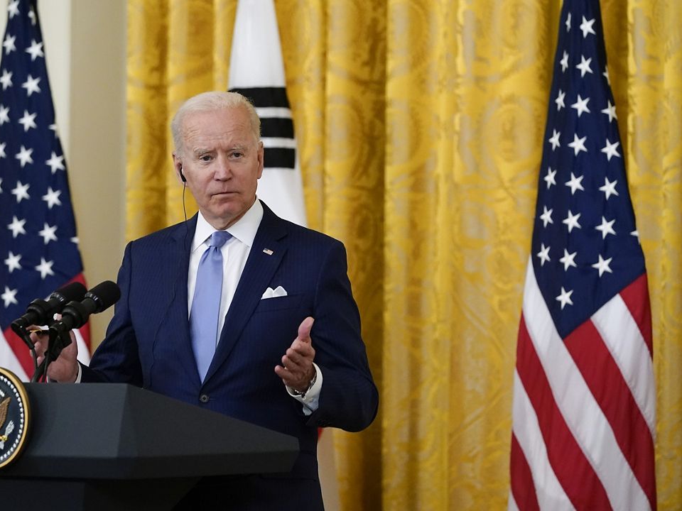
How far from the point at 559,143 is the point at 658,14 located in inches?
35.7

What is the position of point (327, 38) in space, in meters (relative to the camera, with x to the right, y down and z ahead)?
(-0.06, -0.92, 8.31)

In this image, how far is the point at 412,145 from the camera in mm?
7984

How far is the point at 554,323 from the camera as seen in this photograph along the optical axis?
665cm

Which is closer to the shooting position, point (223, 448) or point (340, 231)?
point (223, 448)

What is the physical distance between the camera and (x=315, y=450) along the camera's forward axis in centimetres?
482

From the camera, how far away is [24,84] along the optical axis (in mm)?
7839

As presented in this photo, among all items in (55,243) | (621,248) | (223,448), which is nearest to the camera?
(223,448)

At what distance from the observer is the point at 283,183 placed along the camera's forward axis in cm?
758

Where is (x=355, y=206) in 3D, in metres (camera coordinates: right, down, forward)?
(0.06, -0.20, 8.06)

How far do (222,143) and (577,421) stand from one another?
2.01m

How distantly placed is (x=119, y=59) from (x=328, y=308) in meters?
4.17

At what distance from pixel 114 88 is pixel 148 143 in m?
0.30

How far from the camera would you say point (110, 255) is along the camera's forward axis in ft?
27.9

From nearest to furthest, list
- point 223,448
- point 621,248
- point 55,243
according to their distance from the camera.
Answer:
point 223,448
point 621,248
point 55,243

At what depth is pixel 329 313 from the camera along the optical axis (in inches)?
189

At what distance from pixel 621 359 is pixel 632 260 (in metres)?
0.33

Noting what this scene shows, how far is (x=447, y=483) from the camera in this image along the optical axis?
7.76m

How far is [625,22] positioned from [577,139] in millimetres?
1165

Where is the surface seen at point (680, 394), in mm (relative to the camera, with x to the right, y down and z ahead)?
(1249, 513, 7218)

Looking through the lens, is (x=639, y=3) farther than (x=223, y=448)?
Yes

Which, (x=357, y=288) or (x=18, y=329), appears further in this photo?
(x=357, y=288)

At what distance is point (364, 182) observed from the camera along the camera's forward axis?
8.12 m
